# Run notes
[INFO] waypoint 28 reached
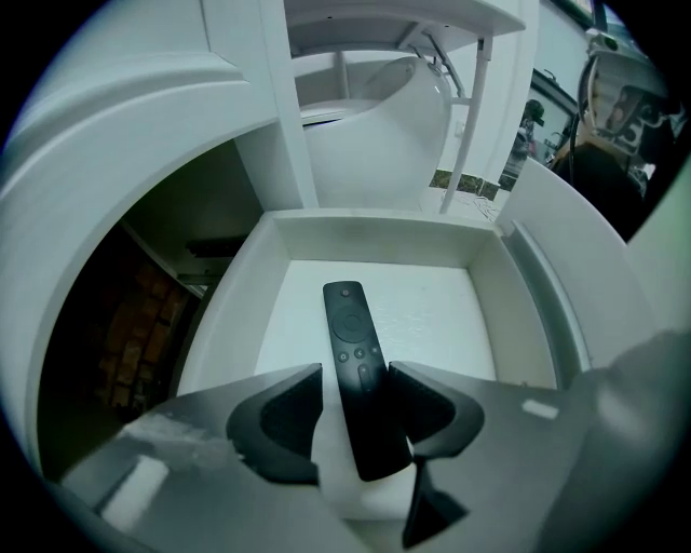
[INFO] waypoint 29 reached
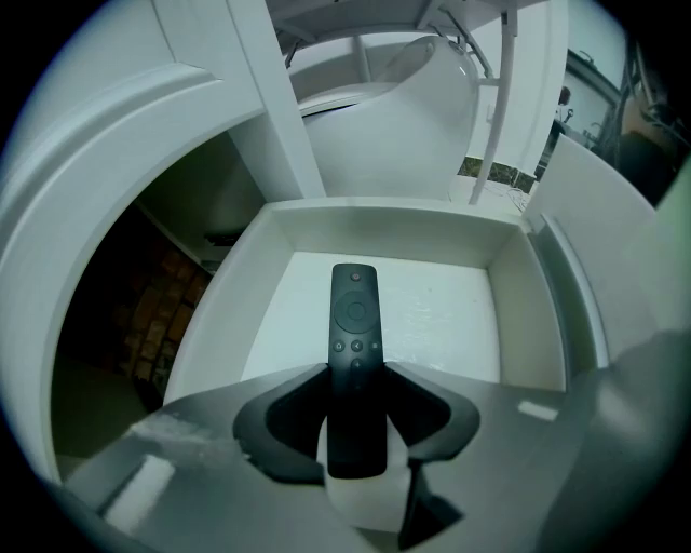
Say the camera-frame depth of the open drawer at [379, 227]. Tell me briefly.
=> Roughly 14.3 centimeters from the viewpoint.
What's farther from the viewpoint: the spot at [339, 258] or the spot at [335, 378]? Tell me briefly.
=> Looks like the spot at [339, 258].
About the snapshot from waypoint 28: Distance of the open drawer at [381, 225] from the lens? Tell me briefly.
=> Around 13.7 centimeters.
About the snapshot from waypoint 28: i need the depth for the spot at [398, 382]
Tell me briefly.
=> About 8.8 centimeters.
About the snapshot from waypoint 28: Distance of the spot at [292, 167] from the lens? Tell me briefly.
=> Roughly 12.9 centimeters from the viewpoint.
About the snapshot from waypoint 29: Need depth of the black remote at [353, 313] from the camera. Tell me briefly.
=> 11.5 centimeters.
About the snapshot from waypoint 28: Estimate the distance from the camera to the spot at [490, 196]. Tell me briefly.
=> Around 73.6 centimeters.
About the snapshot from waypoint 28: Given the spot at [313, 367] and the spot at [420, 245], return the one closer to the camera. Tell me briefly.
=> Should be the spot at [313, 367].
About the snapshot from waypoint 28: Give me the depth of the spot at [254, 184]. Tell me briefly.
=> Roughly 13.2 centimeters.
